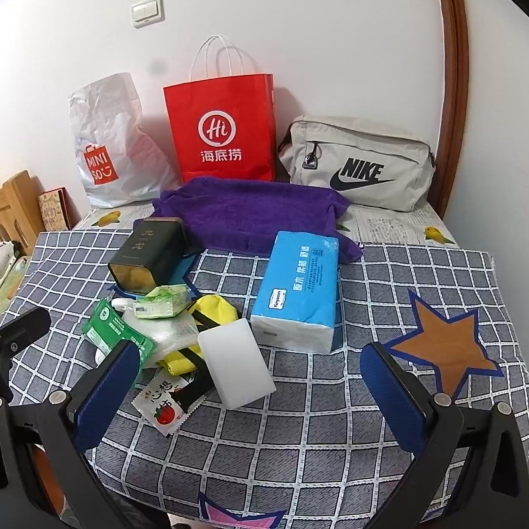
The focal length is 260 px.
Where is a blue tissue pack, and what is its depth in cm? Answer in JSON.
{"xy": [298, 291], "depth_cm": 27.6}
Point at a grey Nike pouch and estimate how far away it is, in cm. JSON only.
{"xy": [361, 168], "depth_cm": 48.1}
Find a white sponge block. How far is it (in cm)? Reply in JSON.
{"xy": [236, 365], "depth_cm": 23.5}
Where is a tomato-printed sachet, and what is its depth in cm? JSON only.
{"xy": [160, 405], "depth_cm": 23.9}
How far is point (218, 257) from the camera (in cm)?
41.8
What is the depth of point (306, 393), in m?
0.245
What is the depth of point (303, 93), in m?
0.535
